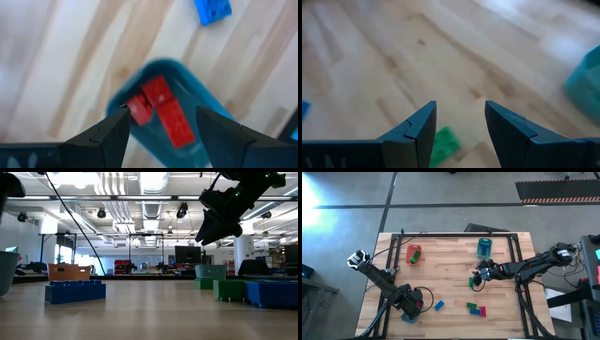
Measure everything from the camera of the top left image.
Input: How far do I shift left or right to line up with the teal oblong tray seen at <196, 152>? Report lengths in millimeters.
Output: 53 to the right
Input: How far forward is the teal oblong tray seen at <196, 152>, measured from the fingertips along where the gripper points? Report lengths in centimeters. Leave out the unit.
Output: 6.7
